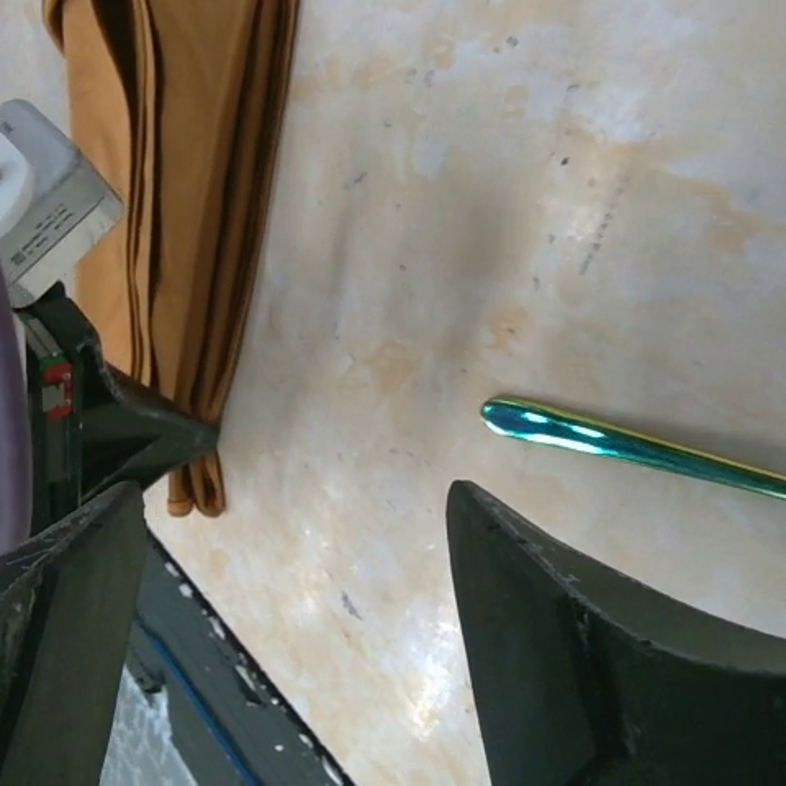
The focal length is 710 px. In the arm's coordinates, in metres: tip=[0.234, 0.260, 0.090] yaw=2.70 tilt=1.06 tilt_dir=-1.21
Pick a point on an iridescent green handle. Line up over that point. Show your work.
Iridescent green handle: at (529, 421)
Spot straight below the gripper: (516, 437)
Error right in the picture ~ 0.004 m
Error up in the picture ~ 0.005 m
Picture right, in the arm's axes = (cos(yaw), sin(yaw)) = (cos(2.70), sin(2.70)) = (-0.904, 0.427)
Picture up, in the arm's axes = (-sin(yaw), cos(yaw)) = (-0.427, -0.904)
Move = error right * picture right + error up * picture up = 0.004 * (-0.904, 0.427) + 0.005 * (-0.427, -0.904) = (-0.006, -0.003) m
Goal = tip + move = (0.234, 0.260) + (-0.006, -0.003) = (0.228, 0.257) m
Distance to move = sqrt((-0.006)**2 + (-0.003)**2) = 0.007 m
Lined up before moving (within 0.02 m)? 0.007 < 0.02, so yes
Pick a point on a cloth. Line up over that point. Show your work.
Cloth: at (177, 61)
Spot straight below the gripper: (516, 437)
Error right in the picture ~ -0.171 m
Error up in the picture ~ 0.126 m
Picture right, in the arm's axes = (cos(yaw), sin(yaw)) = (cos(2.70), sin(2.70)) = (-0.904, 0.427)
Picture up, in the arm's axes = (-sin(yaw), cos(yaw)) = (-0.427, -0.904)
Move = error right * picture right + error up * picture up = -0.171 * (-0.904, 0.427) + 0.126 * (-0.427, -0.904) = (0.101, -0.187) m
Goal = tip + move = (0.234, 0.260) + (0.101, -0.187) = (0.335, 0.073) m
Distance to move = sqrt(0.101**2 + (-0.187)**2) = 0.213 m
Lined up before moving (within 0.02 m)? 0.213 >= 0.02, so no
